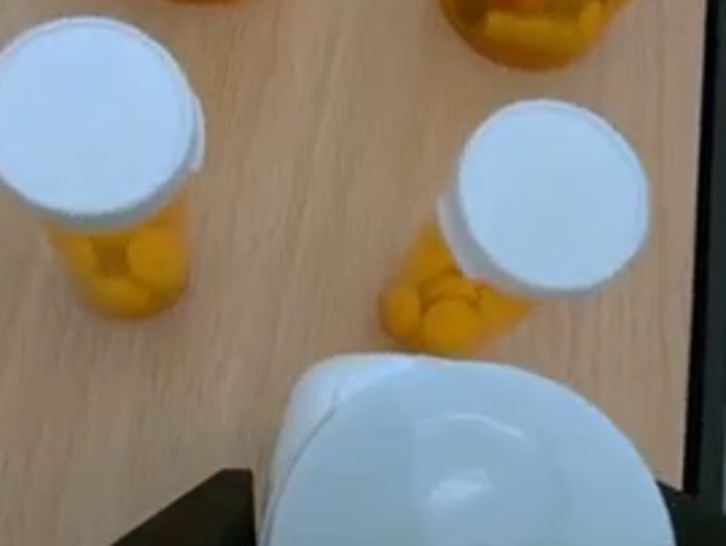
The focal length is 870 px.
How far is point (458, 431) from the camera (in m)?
0.08
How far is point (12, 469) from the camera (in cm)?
15.6
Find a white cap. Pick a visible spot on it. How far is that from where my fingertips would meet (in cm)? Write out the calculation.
Where the fingertips would meet: pixel (421, 498), depth ≈ 10.9 cm
White cap: pixel (92, 133), depth ≈ 10.6 cm
Forward = object depth - fingertip depth = 10.6 - 10.9 = -0.3 cm
Right of the fingertips ≈ -4.0 cm
Down from the fingertips ≈ -4.5 cm
Straight-line distance = √(forward² + right² + down²) = √((-0.3)² + (-4.0)² + (-4.5)²) = 6.0 cm
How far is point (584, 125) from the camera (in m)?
0.12
